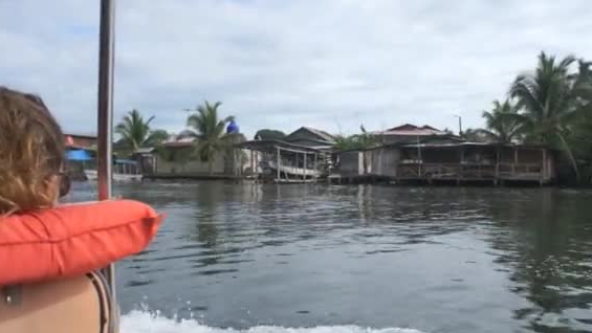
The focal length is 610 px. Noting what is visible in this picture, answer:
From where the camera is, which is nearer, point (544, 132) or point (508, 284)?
point (508, 284)

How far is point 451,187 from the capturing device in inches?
1305

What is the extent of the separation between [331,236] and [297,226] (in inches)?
70.5

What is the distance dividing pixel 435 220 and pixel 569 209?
5.28m

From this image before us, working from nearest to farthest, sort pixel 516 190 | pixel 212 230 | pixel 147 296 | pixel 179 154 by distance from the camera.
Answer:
pixel 147 296 < pixel 212 230 < pixel 516 190 < pixel 179 154

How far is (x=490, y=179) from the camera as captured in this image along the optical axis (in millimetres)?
34905

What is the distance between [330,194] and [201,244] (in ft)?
55.8

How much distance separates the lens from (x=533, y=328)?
5.11m

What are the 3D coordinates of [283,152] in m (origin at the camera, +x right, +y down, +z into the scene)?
(-0.93, -1.04, 45.21)

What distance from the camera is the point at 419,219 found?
14884mm

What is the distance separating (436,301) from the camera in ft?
19.7

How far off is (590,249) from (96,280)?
9.73 metres

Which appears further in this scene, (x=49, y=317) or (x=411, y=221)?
(x=411, y=221)

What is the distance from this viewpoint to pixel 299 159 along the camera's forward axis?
45.8m

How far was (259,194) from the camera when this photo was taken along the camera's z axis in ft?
86.5

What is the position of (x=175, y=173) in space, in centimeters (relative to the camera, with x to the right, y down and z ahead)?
(-960, 54, 4881)

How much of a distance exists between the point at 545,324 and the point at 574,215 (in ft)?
38.6

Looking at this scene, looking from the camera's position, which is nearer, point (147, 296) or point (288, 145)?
point (147, 296)

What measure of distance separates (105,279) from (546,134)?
116 ft

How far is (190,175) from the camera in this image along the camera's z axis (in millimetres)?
47319

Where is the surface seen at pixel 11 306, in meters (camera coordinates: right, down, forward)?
(-0.57, 0.28, 1.23)

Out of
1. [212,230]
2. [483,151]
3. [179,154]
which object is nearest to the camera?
[212,230]

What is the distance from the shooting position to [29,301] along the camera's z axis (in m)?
1.25
